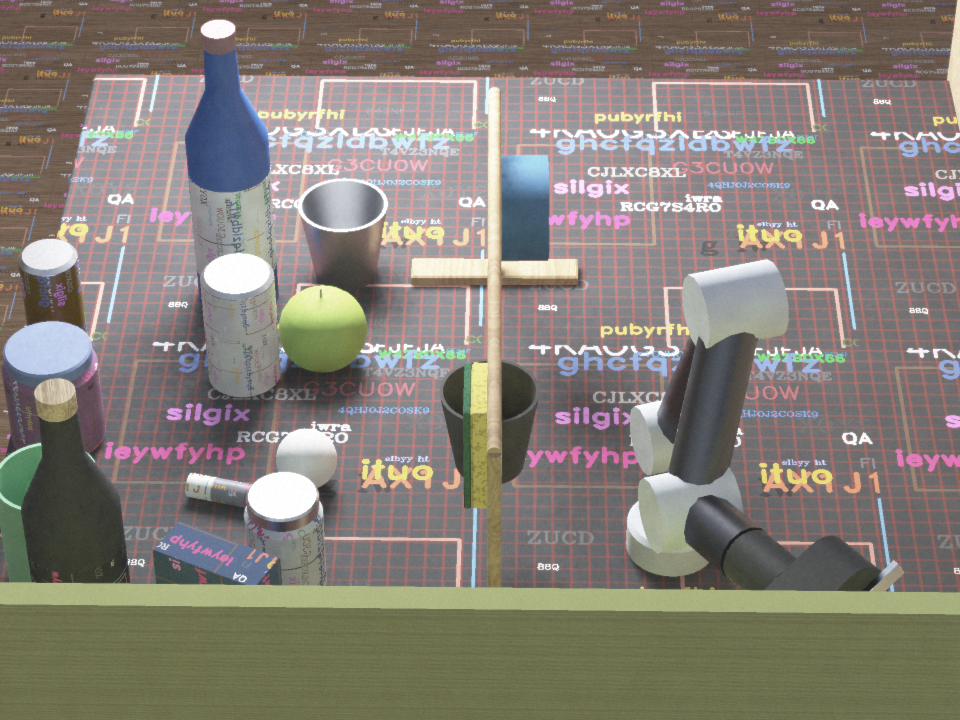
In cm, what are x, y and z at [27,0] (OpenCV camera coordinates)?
(-74.5, -59.1, 434.5)

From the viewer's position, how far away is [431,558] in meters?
2.25

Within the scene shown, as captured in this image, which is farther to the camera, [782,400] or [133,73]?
[133,73]

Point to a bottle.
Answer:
[228,162]

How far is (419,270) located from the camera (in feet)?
8.33

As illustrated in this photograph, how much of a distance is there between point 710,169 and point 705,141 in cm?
4.9

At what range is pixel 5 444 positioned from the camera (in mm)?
3498

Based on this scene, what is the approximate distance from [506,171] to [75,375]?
1.378 feet

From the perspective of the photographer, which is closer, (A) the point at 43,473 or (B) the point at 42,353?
(A) the point at 43,473

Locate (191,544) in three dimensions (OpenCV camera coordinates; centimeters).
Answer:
(-22.0, 14.1, 201.4)

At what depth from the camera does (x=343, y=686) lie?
175.0 cm

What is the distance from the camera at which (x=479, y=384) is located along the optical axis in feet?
6.97

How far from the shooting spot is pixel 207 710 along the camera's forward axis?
1.77 m

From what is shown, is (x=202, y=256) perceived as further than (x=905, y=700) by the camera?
Yes

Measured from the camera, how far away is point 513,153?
270.7 centimetres

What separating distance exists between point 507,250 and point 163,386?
13.57 inches

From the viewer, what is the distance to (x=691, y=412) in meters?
1.96

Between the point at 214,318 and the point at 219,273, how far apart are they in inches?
1.59
